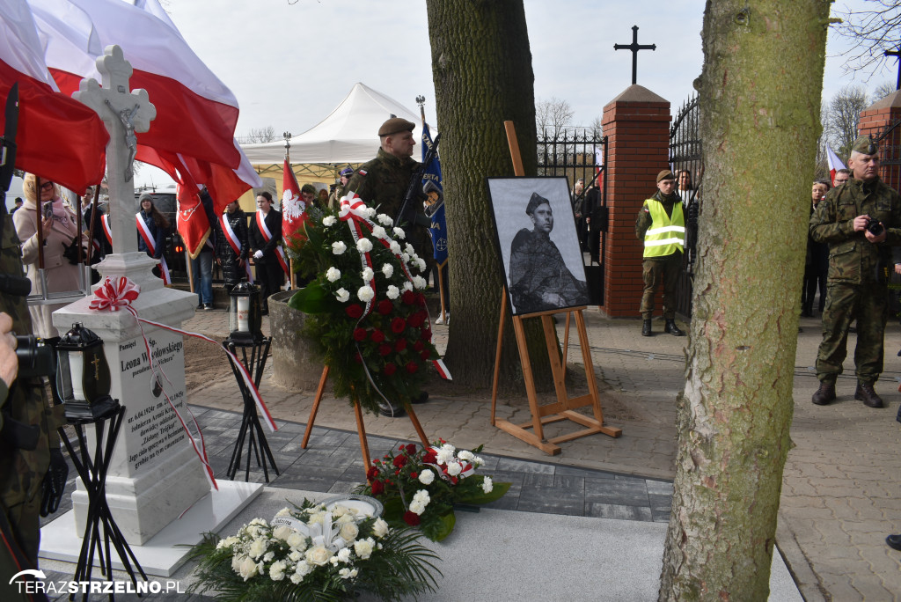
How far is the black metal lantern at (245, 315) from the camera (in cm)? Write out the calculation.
Endpoints: (244, 280), (246, 341)
Real size: about 37.2 cm
Size in the image = sqrt((246 - 244)^2 + (341 - 280)^2) = 61 px
Focal length: about 660 px
Depth = focal length * real size / size in the image = 660 * 37.2 / 61 = 402.5 cm
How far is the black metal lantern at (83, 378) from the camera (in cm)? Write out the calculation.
Endpoints: (74, 324), (97, 419)
Real size: about 39.6 cm
Size in the image = sqrt((97 - 74)^2 + (419 - 324)^2) = 98 px
Depth = focal length * real size / size in the image = 660 * 39.6 / 98 = 266.7 cm
